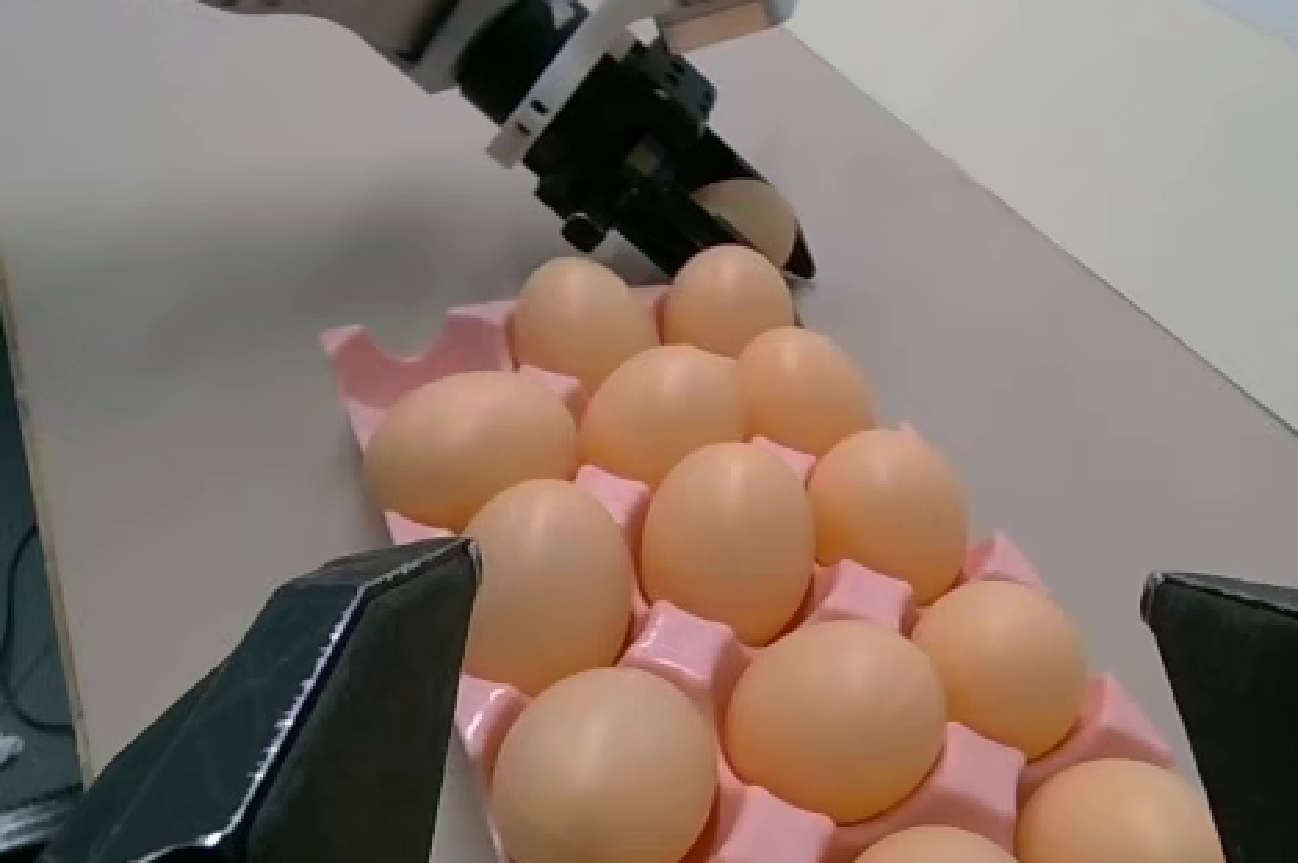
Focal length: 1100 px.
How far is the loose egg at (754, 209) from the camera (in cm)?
39.0
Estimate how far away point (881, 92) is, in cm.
57.0
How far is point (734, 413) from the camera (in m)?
0.28
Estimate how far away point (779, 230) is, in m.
0.38
